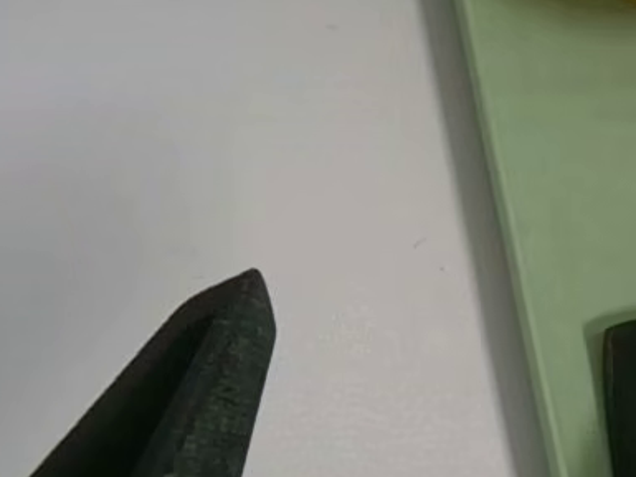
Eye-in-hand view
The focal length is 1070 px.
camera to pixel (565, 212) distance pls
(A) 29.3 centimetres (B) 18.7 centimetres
A
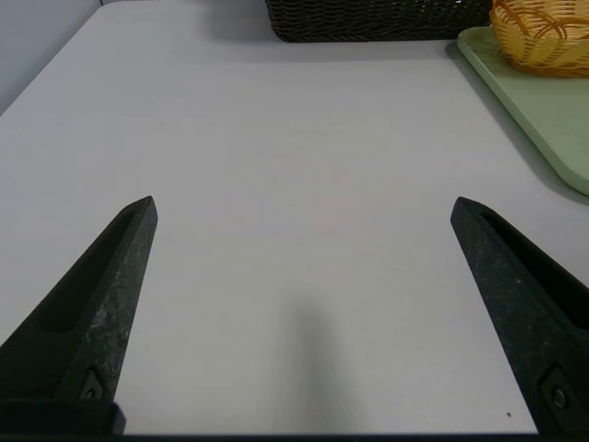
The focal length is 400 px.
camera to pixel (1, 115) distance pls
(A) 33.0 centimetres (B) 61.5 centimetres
A
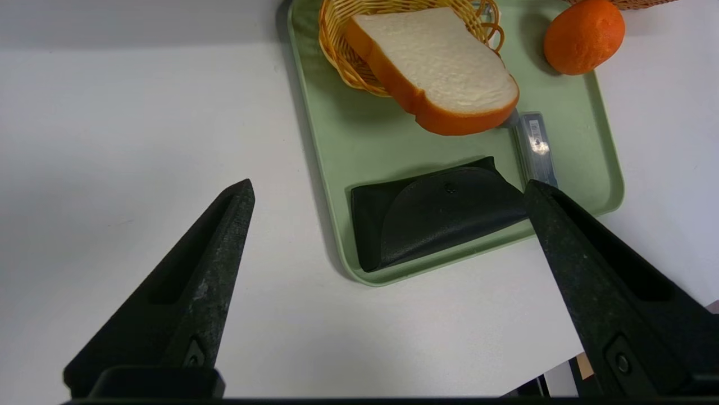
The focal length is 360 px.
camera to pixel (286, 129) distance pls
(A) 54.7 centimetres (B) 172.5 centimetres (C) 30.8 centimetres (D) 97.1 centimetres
C
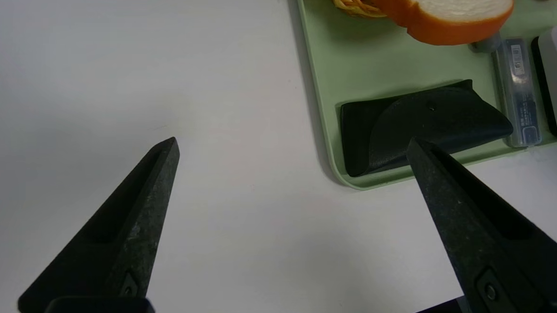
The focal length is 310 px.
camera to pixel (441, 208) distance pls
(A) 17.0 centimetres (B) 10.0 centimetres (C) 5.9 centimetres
B
